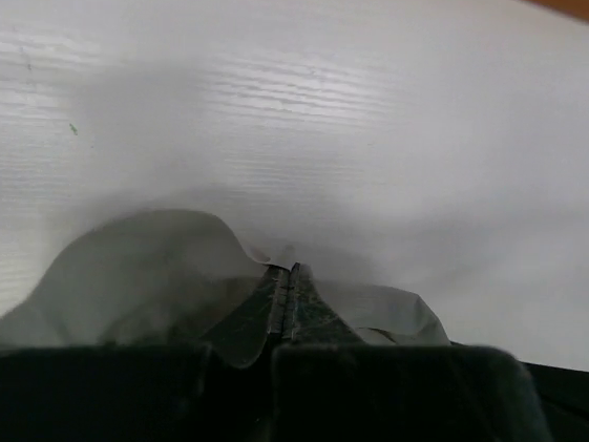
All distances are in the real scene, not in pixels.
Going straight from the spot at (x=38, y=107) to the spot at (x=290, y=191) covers 127mm.
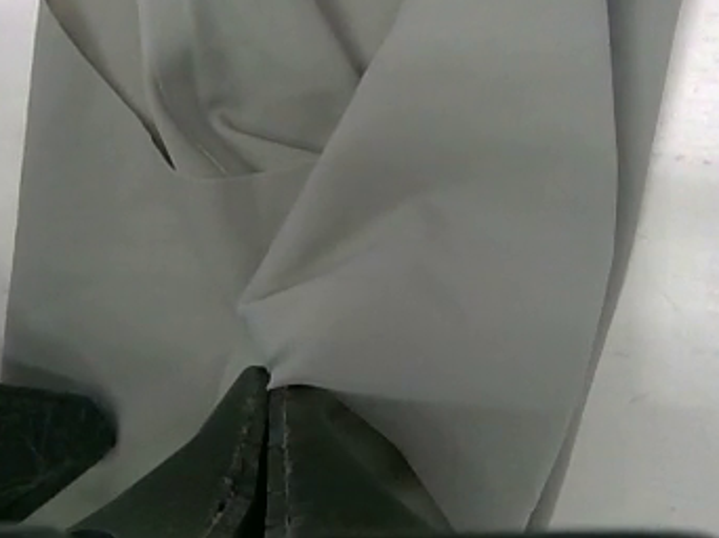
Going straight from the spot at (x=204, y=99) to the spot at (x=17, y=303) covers 70mm.
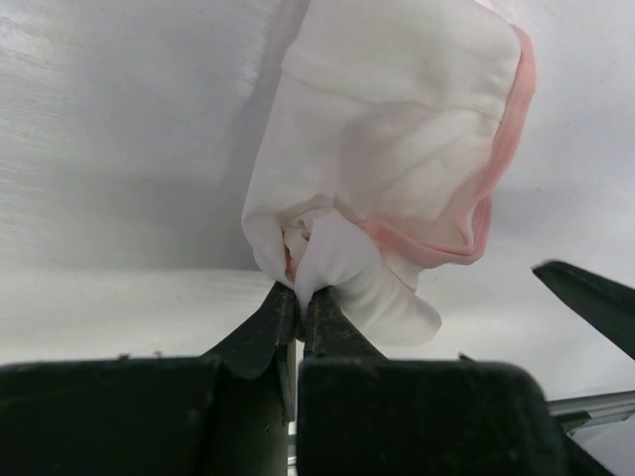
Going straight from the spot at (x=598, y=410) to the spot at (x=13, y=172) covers 720mm.
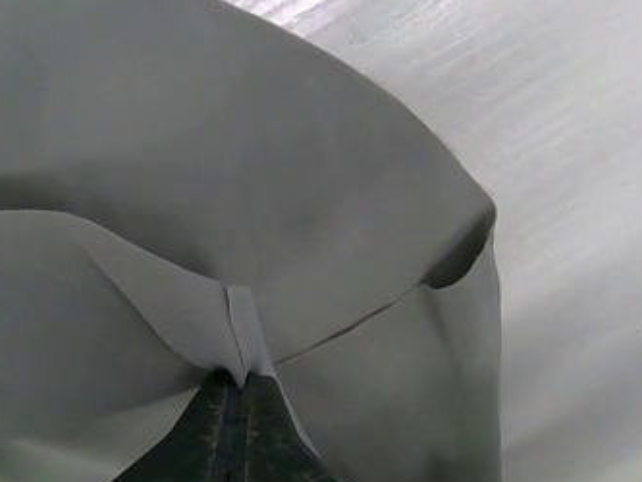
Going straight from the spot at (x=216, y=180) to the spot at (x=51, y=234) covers 34mm.
